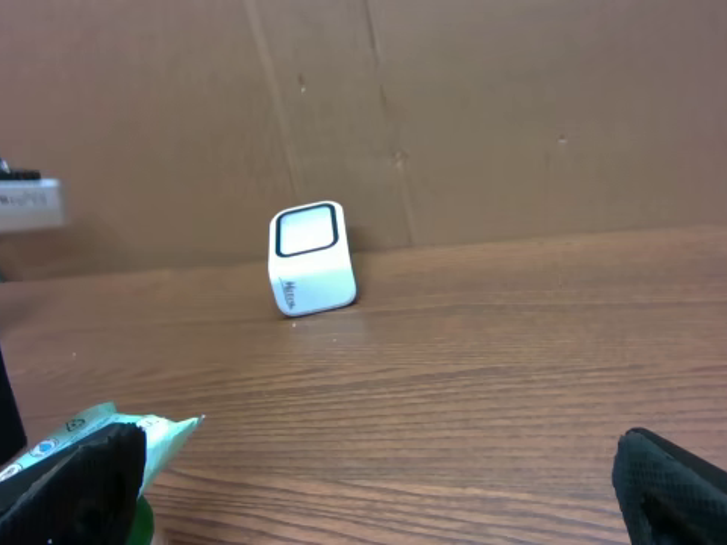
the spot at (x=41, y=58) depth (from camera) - 69.5 cm
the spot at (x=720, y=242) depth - 48.8 cm
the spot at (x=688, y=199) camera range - 52.6 cm
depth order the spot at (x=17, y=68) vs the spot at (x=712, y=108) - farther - the spot at (x=17, y=68)
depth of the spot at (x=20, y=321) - 71.9 cm
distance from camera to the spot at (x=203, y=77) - 63.3 cm
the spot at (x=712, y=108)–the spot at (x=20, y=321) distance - 91.1 cm
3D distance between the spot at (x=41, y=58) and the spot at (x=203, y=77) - 25.7 cm
